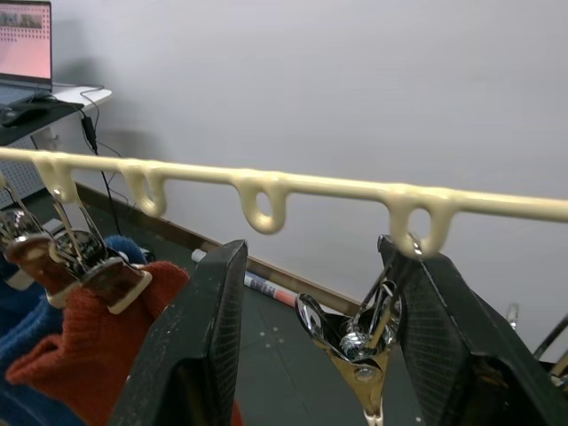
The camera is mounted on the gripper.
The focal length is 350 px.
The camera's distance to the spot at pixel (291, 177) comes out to 79mm.
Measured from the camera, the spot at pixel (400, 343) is 86mm away.
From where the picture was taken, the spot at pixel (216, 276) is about 78mm away.
